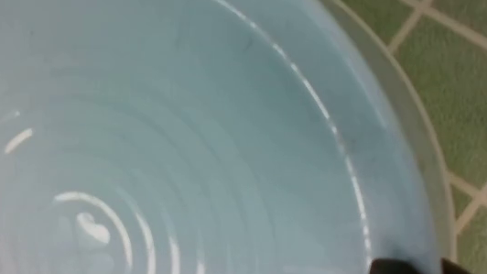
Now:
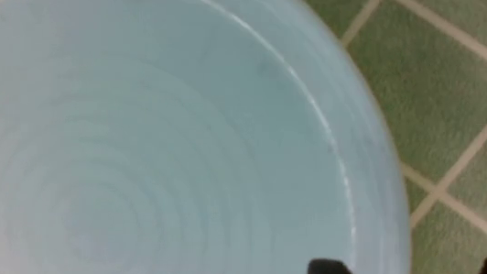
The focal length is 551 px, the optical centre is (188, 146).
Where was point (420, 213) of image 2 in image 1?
[465, 218]
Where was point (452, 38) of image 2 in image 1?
out of view
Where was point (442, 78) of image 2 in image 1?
[480, 88]
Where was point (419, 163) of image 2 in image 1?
[462, 169]
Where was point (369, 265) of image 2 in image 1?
hidden
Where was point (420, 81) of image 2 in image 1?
[459, 91]
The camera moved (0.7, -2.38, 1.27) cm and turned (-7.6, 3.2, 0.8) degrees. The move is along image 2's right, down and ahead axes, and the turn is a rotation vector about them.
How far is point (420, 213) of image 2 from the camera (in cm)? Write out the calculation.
Same point in image 1: (465, 218)
Lens distortion: small
With the camera's turn undone = (465, 218) rotated by (7.6, -3.2, -0.8) degrees = (426, 140)
Parallax in y = 140 - 213 = -73 px
Pixels from centre = 140 - 146 = -6 px
Depth = (focal length * move down - pixels from centre * move ahead) / parallax = (551 * (-2.38) - (-6) * 1.27) / (-73) = (-1311.38 - (-7.62)) / (-73) = -1303.76 / (-73) = 17.9 cm
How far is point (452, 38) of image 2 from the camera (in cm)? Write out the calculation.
Same point in image 1: out of view, so can't triangulate
Depth ~ 17.1 cm
